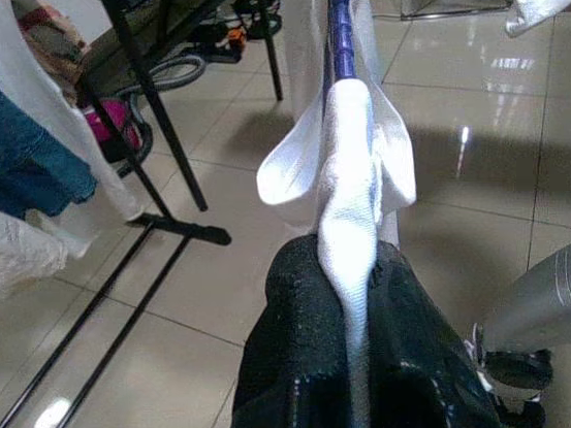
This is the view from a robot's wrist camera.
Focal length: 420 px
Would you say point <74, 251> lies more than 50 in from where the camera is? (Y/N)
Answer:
N
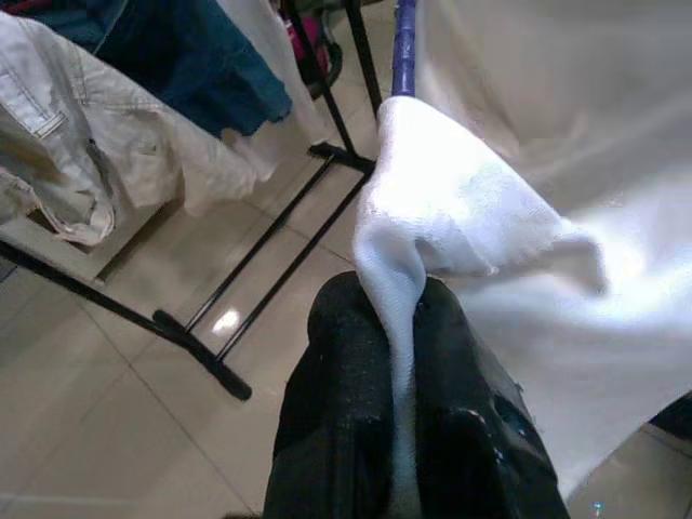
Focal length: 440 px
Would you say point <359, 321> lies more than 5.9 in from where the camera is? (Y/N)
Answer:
N
